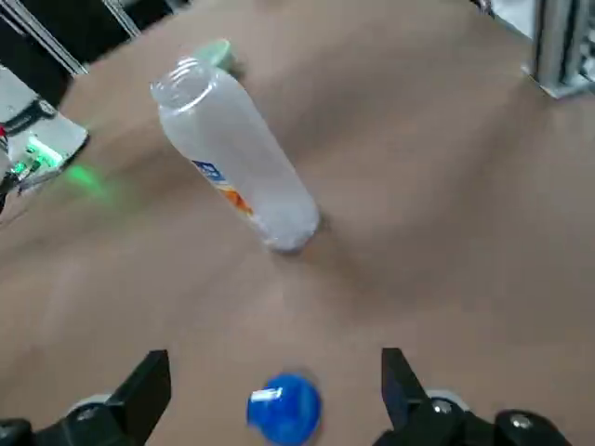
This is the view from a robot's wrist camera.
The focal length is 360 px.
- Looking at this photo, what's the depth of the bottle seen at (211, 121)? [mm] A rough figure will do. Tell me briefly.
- It's 327 millimetres away.
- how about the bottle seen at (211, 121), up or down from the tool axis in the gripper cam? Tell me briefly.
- Move the hand up.
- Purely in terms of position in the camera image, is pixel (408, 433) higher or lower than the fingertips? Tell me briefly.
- Pixel (408, 433) is lower in the camera image.
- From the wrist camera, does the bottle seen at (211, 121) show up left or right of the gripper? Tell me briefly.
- Left, no doubt.
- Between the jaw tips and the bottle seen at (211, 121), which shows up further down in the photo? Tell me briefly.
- The jaw tips are further down in the photo.
